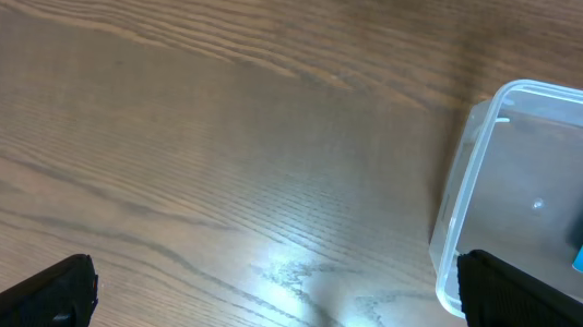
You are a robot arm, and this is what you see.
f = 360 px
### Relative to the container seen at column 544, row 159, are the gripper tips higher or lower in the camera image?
The gripper tips are lower in the camera image.

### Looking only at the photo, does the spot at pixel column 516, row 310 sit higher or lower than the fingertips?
The spot at pixel column 516, row 310 is lower in the photo.

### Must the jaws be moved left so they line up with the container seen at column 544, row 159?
No.

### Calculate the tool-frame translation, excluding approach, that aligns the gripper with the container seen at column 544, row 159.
Move the gripper 0.250 meters right and 0.093 meters down.

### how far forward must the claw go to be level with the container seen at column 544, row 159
Something like 0.231 meters.

